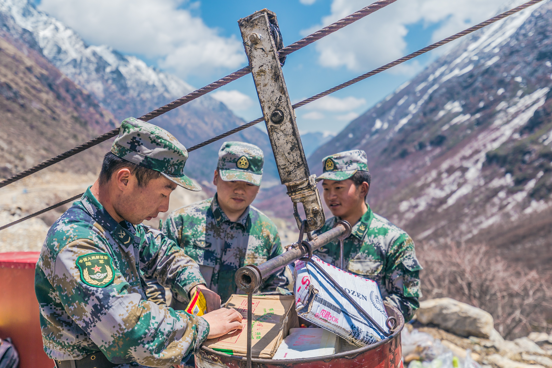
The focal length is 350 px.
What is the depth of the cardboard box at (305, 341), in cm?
163.5
